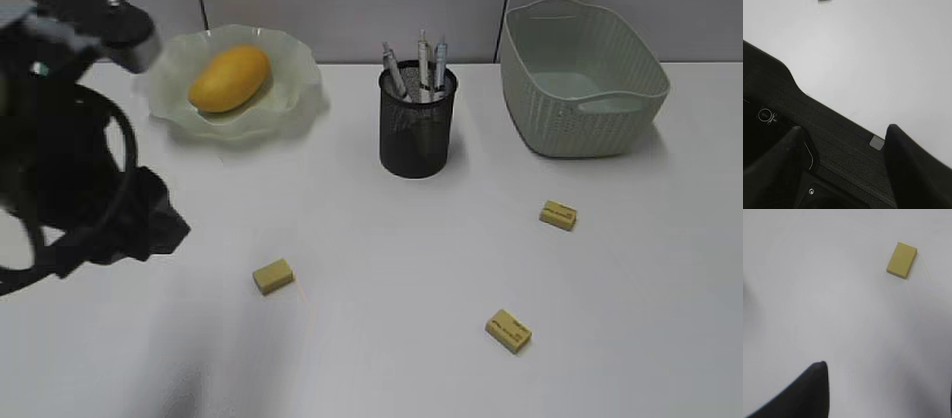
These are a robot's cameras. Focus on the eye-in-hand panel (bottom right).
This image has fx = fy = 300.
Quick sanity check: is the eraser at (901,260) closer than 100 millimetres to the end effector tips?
No
